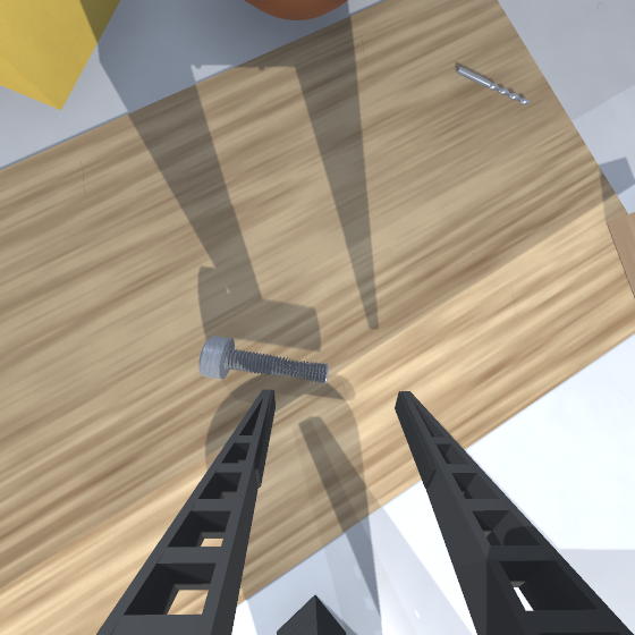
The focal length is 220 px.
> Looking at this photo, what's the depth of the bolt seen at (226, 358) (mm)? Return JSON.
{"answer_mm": 122}
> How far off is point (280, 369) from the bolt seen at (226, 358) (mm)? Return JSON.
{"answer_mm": 30}
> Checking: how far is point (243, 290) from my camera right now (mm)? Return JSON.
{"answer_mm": 141}
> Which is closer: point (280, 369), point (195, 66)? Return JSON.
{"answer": "point (280, 369)"}
